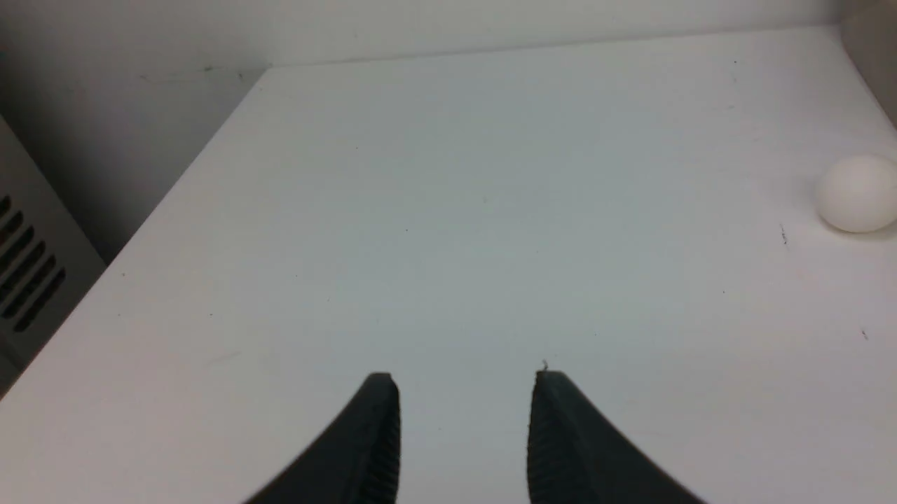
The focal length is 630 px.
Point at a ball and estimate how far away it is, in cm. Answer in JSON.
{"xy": [858, 192], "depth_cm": 31.2}
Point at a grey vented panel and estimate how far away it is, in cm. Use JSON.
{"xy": [28, 280], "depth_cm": 69.8}
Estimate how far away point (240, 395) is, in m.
0.31
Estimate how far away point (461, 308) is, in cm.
32.5
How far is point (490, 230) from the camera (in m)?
0.36
